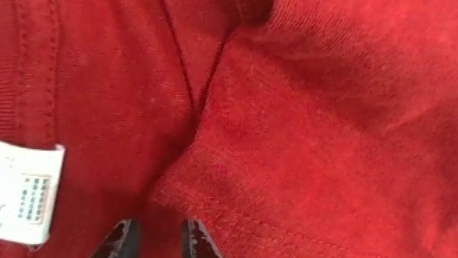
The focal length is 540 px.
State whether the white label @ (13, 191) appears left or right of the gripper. Left.
